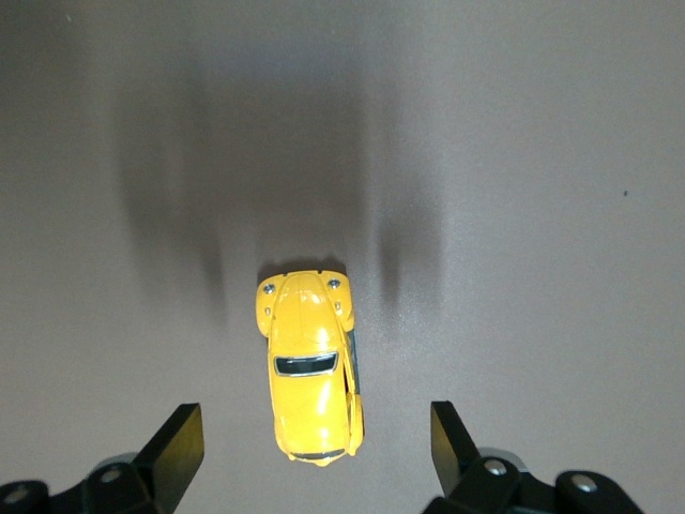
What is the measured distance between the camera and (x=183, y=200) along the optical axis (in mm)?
204

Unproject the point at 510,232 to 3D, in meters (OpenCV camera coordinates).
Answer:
(0.082, -0.013, 0.206)

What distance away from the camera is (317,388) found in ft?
0.584

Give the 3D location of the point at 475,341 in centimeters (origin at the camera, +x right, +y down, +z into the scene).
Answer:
(6.9, 4.4, 22.0)

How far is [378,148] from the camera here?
0.198m

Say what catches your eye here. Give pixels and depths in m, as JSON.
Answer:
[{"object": "car", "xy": [310, 369], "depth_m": 0.177}]

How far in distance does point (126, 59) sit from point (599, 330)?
0.270 m

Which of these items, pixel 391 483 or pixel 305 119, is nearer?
pixel 305 119

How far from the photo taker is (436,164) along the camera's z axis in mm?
199

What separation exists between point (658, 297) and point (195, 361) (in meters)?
0.247

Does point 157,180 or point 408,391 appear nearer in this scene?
point 157,180

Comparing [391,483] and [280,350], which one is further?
[391,483]

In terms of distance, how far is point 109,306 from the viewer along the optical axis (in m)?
0.216

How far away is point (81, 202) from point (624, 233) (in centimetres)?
27.0

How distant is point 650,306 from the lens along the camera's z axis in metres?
0.214

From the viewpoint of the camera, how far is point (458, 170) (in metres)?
0.200

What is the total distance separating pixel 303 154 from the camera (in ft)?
0.652

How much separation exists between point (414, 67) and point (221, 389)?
0.192 m
